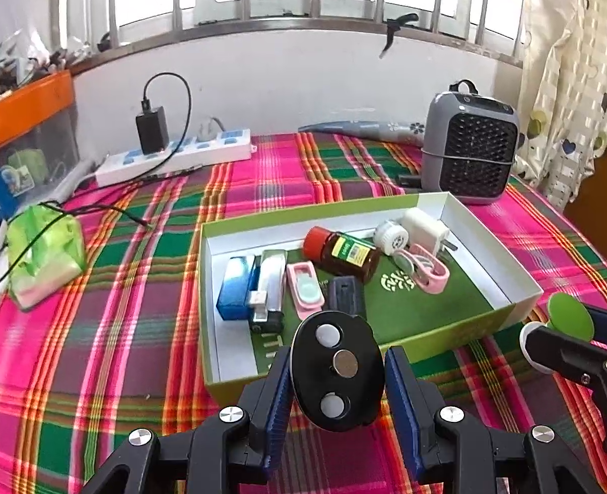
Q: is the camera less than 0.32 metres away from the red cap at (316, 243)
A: Yes.
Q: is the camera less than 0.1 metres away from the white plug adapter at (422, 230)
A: No.
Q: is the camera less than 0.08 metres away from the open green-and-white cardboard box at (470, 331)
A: No.
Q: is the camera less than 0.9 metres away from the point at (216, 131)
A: Yes.
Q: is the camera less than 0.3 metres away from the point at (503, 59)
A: No.
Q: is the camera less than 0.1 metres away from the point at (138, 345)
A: No.
